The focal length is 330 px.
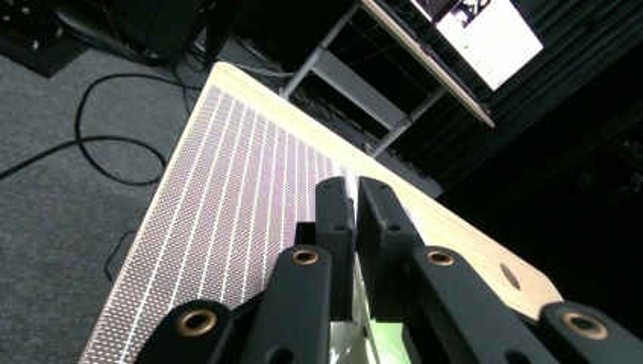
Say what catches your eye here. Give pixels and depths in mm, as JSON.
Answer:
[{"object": "bright screen", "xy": [486, 29], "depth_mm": 1802}]

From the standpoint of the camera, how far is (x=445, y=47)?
1979mm

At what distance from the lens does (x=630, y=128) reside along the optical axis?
4.495ft

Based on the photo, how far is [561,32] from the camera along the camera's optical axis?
2129 millimetres

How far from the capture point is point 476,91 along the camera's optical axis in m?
2.191

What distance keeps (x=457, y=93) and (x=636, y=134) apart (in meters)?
0.741

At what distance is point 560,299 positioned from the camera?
2.186ft

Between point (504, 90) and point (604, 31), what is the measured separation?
64.9 cm

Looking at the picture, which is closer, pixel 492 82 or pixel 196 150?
pixel 196 150

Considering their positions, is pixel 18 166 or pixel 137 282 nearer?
pixel 137 282

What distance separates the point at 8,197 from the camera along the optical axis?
74.7 centimetres

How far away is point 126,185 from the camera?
95.9cm

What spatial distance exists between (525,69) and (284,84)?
1.670 m

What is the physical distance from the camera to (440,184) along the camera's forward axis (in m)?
2.860

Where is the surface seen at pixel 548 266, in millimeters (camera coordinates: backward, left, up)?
(-1526, -1060, -392)

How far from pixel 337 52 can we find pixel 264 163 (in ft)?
6.553

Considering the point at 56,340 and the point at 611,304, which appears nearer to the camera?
the point at 56,340

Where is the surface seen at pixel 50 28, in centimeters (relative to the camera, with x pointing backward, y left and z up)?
(-109.8, 90.9, 51.9)
